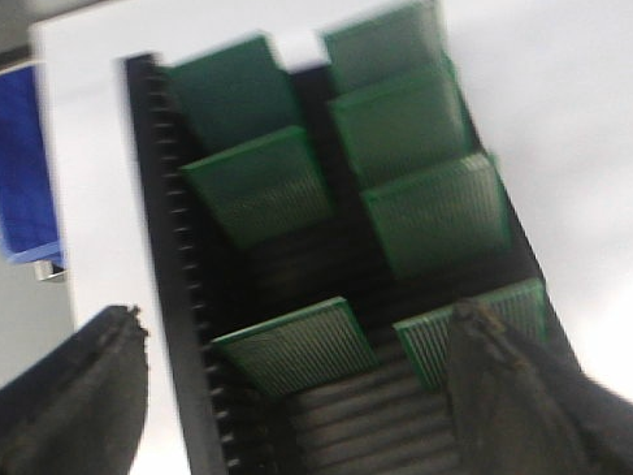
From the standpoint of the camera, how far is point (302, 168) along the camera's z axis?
319 millimetres

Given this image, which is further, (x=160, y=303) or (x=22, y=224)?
(x=22, y=224)

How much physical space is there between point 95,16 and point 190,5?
0.226 ft

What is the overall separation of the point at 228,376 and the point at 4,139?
712 mm

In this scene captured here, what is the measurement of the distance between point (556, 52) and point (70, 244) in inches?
12.80

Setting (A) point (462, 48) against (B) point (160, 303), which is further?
(A) point (462, 48)

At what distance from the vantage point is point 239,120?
0.35 meters

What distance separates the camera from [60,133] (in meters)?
0.41

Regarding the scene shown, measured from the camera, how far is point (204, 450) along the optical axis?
10.53 inches

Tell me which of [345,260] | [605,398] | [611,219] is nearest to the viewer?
[605,398]

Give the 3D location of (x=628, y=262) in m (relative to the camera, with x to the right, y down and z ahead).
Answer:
(0.171, 0.013, 0.362)

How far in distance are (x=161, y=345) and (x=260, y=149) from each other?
14.0 centimetres

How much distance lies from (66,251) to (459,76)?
0.27m

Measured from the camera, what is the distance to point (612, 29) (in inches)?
15.78

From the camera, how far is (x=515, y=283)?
331 millimetres

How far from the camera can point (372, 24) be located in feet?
1.00

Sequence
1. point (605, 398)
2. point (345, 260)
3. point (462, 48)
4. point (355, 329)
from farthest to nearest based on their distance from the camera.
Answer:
point (462, 48) > point (345, 260) > point (355, 329) > point (605, 398)

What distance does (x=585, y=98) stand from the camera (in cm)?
39.0

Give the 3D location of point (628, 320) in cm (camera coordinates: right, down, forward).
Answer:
(16.6, 4.4, 35.4)

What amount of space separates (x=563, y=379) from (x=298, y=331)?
0.20 m

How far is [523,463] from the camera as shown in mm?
89

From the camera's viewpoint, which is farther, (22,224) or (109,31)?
(22,224)

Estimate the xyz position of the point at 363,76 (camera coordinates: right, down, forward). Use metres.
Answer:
(0.024, -0.082, 0.323)
